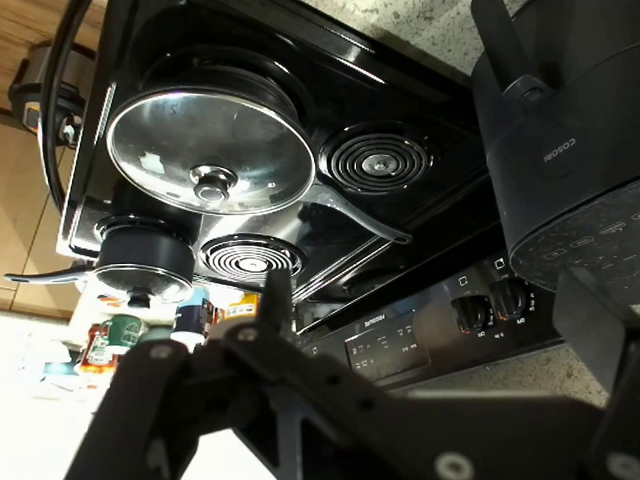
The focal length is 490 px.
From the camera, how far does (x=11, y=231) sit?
2.107 metres

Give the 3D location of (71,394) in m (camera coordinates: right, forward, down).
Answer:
(-0.952, 1.907, 0.592)

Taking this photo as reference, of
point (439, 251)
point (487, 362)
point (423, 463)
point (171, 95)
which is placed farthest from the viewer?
point (439, 251)

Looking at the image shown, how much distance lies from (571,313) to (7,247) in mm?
2364

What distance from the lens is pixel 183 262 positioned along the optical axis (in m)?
0.998

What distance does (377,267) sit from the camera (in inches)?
41.68

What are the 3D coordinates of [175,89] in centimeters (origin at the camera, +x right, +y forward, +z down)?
(-16.7, 57.3, -17.5)

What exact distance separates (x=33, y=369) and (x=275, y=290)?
2.243 meters

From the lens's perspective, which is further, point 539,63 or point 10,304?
point 10,304

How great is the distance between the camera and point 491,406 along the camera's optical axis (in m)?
0.094

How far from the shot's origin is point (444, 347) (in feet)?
2.553

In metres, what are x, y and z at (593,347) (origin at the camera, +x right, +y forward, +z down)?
(0.078, 0.137, 0.031)

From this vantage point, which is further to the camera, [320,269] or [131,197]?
[320,269]

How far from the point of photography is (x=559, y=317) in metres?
0.159

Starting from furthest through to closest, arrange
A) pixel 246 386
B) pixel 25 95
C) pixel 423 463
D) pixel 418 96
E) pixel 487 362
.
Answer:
pixel 25 95 → pixel 487 362 → pixel 418 96 → pixel 246 386 → pixel 423 463

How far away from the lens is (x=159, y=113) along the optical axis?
60.6 cm

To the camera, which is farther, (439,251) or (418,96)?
(439,251)

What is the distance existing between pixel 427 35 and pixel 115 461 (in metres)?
0.638

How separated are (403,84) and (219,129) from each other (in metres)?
0.248

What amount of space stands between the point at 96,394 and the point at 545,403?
200.6cm

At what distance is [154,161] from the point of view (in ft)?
2.247

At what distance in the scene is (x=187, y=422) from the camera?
0.368ft

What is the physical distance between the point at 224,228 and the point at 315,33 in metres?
0.500
